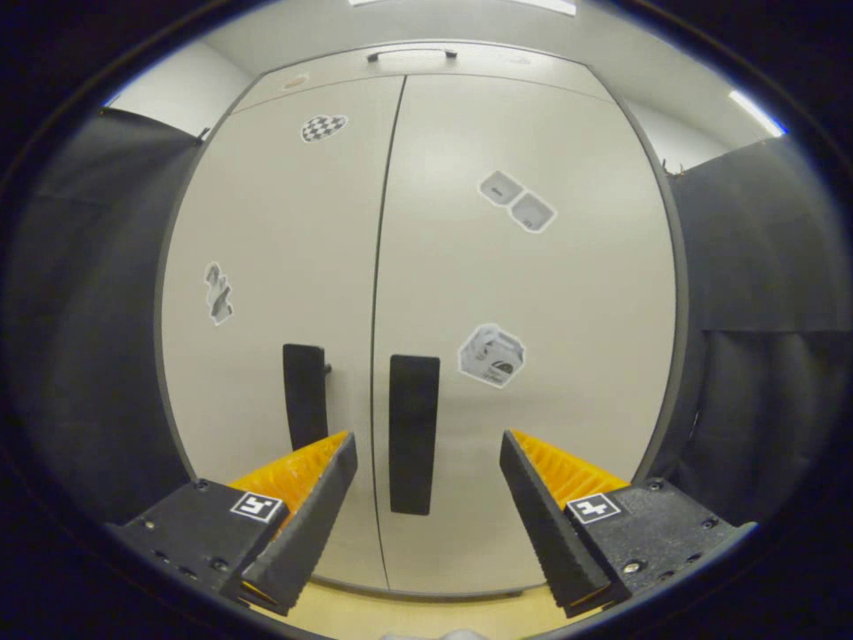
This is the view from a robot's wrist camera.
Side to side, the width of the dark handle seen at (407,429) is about 3.1 centimetres.
